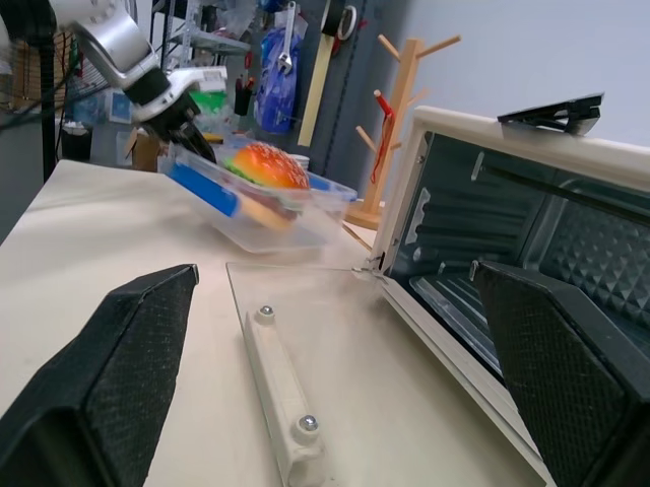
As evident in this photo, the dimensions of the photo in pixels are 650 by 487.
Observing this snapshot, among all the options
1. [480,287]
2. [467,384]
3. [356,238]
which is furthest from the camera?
[356,238]

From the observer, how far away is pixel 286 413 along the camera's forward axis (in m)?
0.21

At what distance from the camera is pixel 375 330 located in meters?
0.36

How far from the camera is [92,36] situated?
0.37 metres

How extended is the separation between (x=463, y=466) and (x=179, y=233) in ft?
1.15

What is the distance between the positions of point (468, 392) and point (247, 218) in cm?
26.0

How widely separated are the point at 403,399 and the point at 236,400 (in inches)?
4.60

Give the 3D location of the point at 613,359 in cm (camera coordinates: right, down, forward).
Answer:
(4.4, 1.8, 6.0)

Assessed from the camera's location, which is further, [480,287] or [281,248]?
[281,248]

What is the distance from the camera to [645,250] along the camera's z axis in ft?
1.19

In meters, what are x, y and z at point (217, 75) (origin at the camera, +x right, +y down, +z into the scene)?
(-0.120, -0.199, 0.475)

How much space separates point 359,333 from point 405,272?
8.3 cm

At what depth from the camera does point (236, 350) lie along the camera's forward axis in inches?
11.35

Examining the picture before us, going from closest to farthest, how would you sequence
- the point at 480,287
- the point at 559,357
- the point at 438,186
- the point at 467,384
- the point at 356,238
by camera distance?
the point at 559,357 → the point at 480,287 → the point at 467,384 → the point at 438,186 → the point at 356,238

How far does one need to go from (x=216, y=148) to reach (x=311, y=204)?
0.478ft

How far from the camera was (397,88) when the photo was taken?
66.5 cm

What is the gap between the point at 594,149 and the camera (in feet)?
0.71

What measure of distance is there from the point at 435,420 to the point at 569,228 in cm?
28.1

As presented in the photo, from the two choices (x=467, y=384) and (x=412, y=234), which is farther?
(x=412, y=234)

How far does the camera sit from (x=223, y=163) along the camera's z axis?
44.0 centimetres

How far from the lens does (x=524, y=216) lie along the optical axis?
1.421 feet

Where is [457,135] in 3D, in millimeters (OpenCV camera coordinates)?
(108, -84, 313)

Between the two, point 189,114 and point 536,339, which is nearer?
point 536,339
